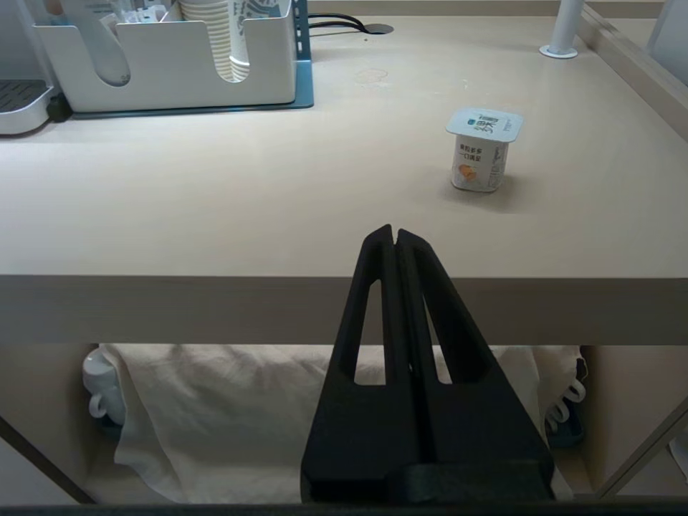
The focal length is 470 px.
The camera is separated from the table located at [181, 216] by 43.0 centimetres.
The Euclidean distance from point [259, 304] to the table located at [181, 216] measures 11.6 centimetres.
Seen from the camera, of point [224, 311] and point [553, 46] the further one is point [553, 46].
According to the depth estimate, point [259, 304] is 39.0 centimetres from the camera.
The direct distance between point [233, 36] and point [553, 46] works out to 48.1 centimetres.
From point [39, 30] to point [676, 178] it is 68.8 centimetres.
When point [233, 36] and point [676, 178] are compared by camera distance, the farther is point [233, 36].
